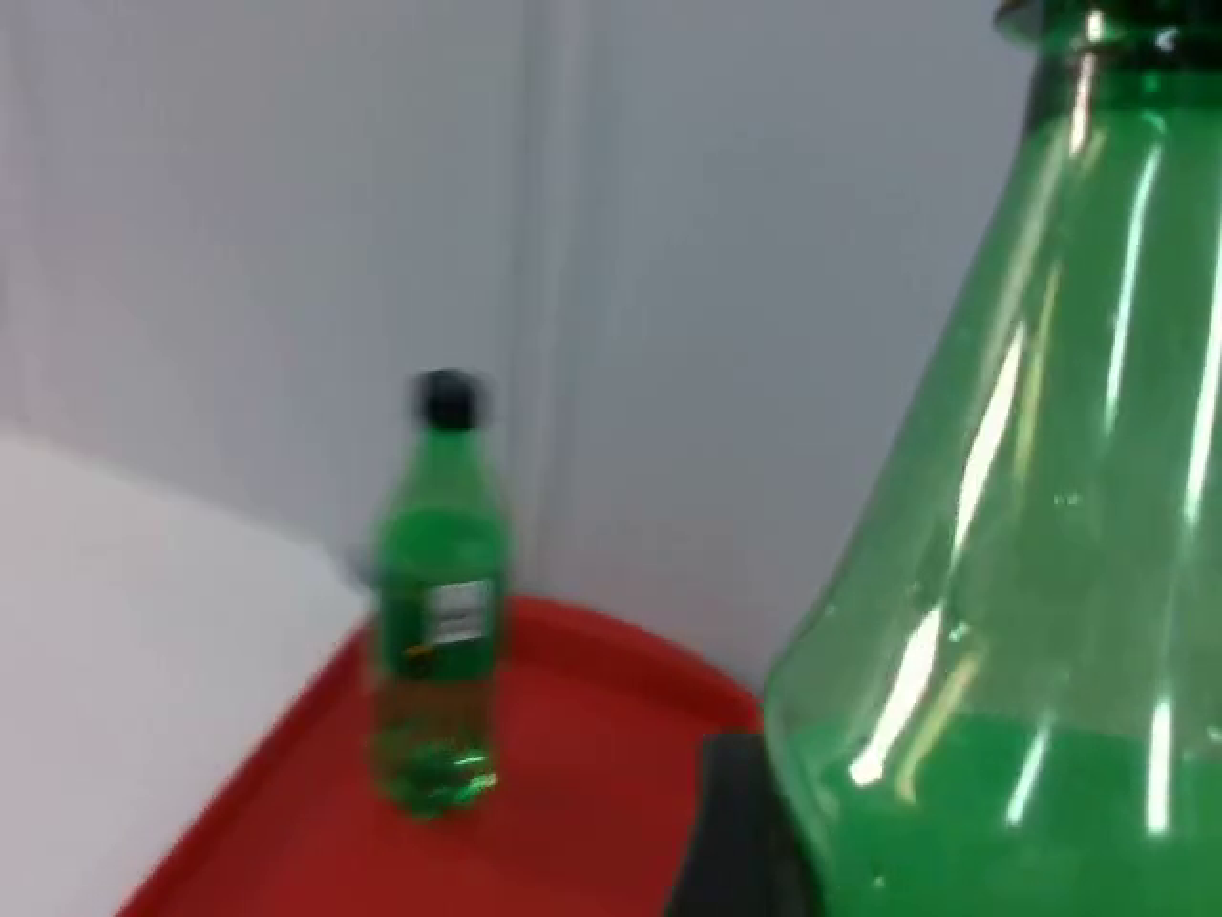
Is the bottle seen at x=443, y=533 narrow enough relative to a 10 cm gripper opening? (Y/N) Y.
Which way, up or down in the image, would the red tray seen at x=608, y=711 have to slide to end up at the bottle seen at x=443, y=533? up
